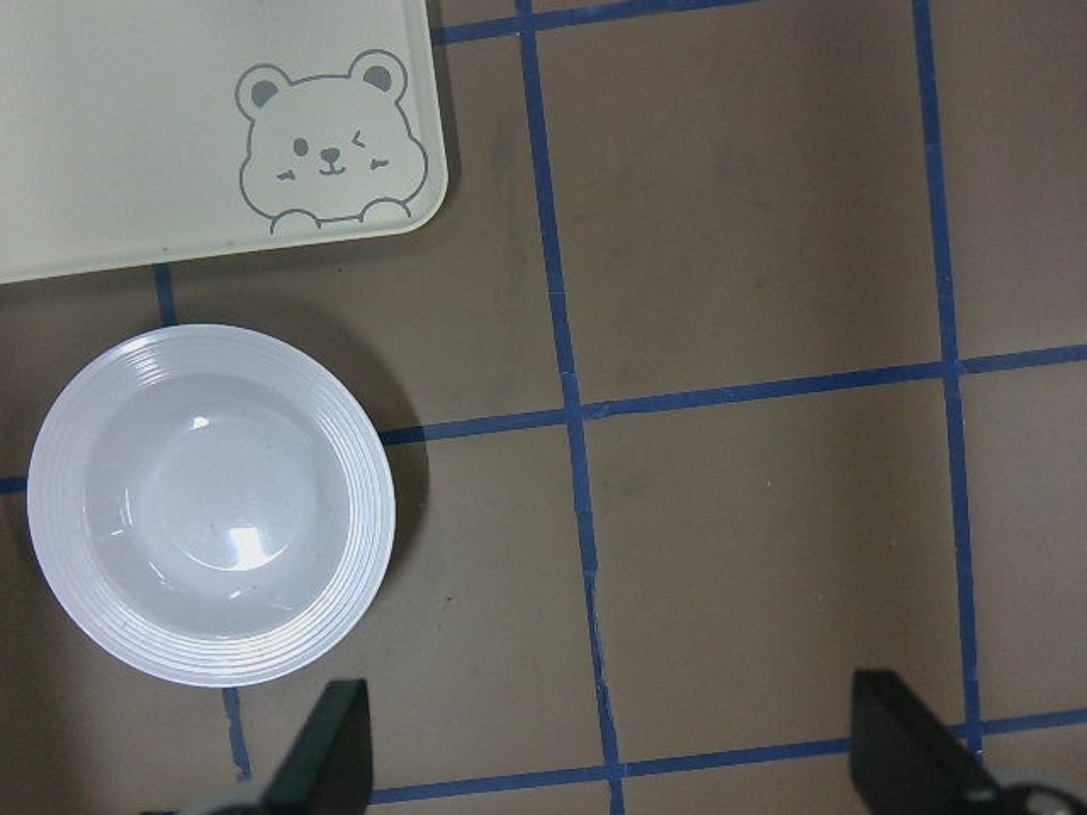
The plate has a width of 0.222 metres.
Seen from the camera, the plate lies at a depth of 0.499 metres.
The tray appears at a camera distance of 0.480 metres.
